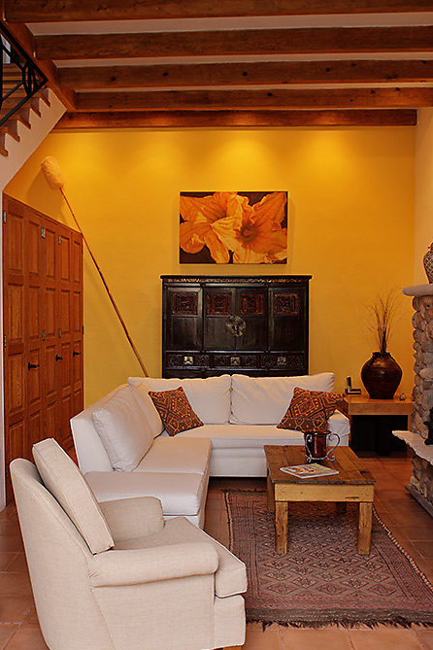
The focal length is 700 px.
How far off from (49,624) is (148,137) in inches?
248

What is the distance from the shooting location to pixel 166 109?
7.33m

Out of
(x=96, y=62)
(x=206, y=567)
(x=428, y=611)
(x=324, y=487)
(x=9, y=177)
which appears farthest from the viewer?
(x=96, y=62)

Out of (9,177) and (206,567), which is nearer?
(206,567)

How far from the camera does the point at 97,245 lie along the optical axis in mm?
8219

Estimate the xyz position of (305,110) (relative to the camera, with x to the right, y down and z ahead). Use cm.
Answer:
(104, -251, 805)

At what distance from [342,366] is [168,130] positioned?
3.45 meters

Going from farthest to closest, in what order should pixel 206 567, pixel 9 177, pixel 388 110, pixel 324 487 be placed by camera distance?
pixel 388 110 → pixel 9 177 → pixel 324 487 → pixel 206 567

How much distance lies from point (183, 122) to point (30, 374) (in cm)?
372

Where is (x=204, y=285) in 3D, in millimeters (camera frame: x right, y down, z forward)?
(-132, -432, 7511)

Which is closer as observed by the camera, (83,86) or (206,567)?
(206,567)

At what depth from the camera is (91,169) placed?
818cm

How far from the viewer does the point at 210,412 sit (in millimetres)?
6228

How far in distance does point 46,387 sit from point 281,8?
12.6 ft

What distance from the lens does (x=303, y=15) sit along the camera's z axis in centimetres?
498

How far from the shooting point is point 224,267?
815 centimetres

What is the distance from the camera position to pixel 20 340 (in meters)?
5.67

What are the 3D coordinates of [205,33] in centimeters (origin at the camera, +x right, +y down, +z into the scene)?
(-9, -245, 575)

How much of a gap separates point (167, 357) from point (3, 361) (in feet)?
8.27

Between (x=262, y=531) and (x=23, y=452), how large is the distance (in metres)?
2.20

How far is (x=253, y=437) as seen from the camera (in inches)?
228

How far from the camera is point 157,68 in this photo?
21.6 ft

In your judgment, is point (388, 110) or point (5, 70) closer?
point (5, 70)
